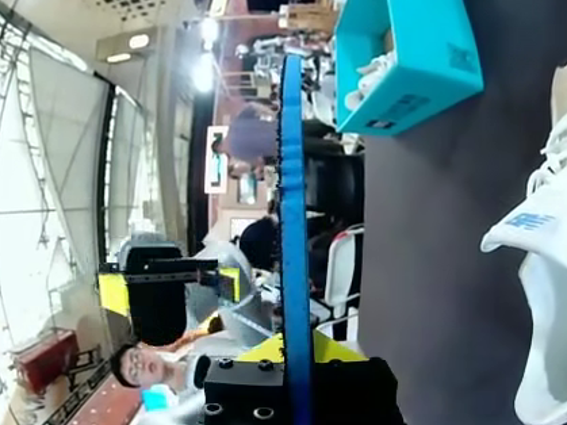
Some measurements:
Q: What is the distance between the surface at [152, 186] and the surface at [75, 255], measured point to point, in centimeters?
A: 258.1cm
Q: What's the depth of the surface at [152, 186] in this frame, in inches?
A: 256.8in
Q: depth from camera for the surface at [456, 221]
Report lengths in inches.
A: 15.3in
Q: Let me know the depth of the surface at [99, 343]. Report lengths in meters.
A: 4.723m
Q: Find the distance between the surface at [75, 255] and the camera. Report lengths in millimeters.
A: 4729mm
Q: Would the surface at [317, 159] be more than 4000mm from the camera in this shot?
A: no
